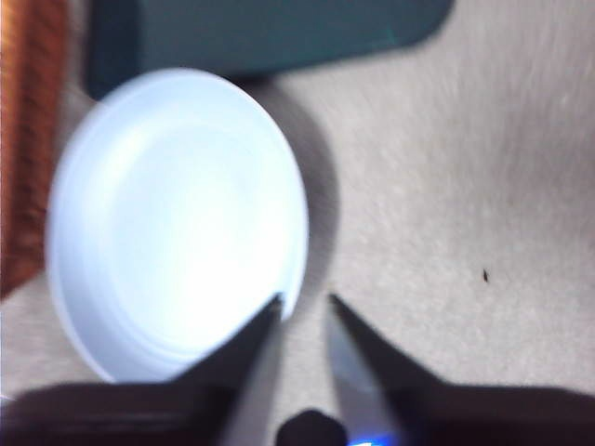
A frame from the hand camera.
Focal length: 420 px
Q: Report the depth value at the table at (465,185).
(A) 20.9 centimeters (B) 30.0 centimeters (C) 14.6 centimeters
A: (A) 20.9 centimeters
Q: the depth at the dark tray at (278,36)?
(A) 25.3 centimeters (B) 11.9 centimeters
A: (A) 25.3 centimeters
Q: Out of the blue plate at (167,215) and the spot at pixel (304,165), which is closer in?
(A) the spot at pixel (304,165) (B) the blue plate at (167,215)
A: (A) the spot at pixel (304,165)
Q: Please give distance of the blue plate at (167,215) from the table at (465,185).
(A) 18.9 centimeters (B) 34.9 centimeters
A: (A) 18.9 centimeters
